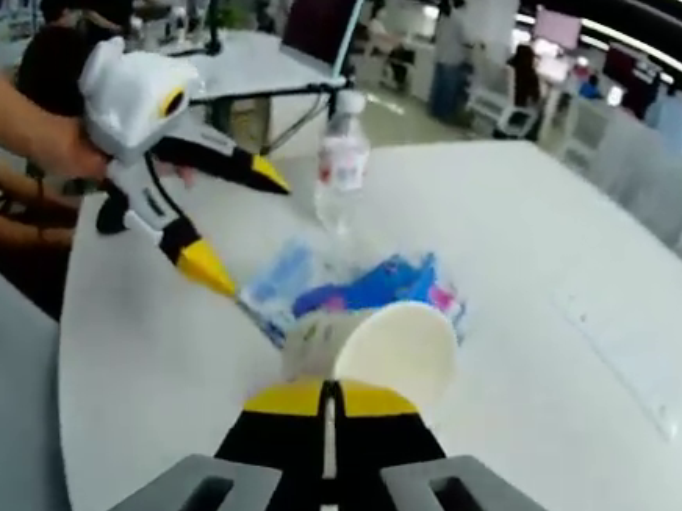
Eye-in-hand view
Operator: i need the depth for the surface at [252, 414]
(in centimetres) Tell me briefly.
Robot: The camera is separated from the surface at [252, 414] by 8.4 centimetres.
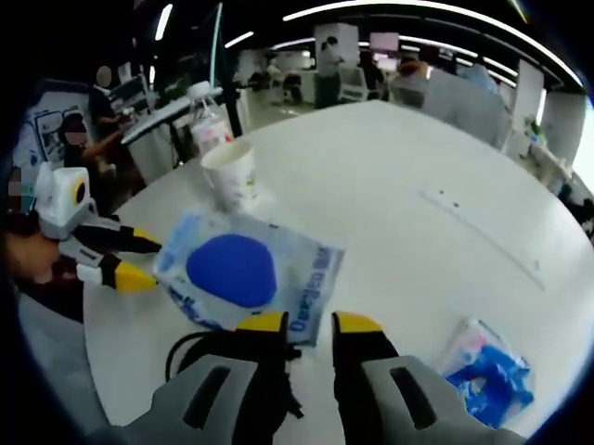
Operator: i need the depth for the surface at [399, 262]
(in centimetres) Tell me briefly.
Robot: The camera is separated from the surface at [399, 262] by 18.9 centimetres.
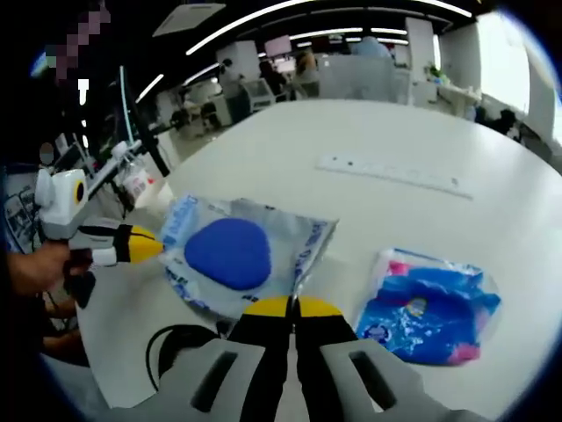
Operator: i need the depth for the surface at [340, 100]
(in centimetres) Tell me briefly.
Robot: The camera is separated from the surface at [340, 100] by 68.9 centimetres.
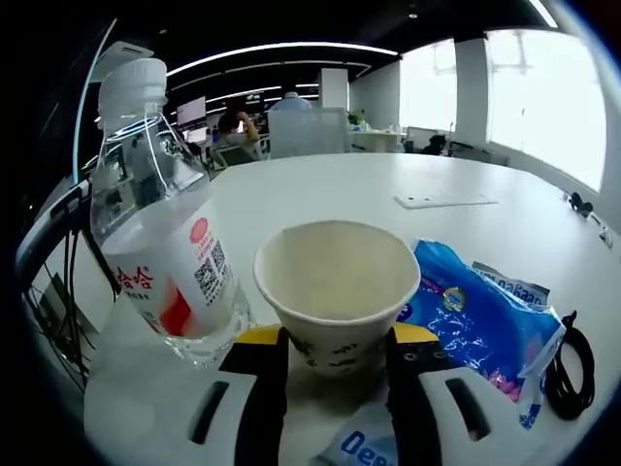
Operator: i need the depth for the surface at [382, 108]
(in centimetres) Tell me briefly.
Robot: The camera is separated from the surface at [382, 108] by 418.4 centimetres.
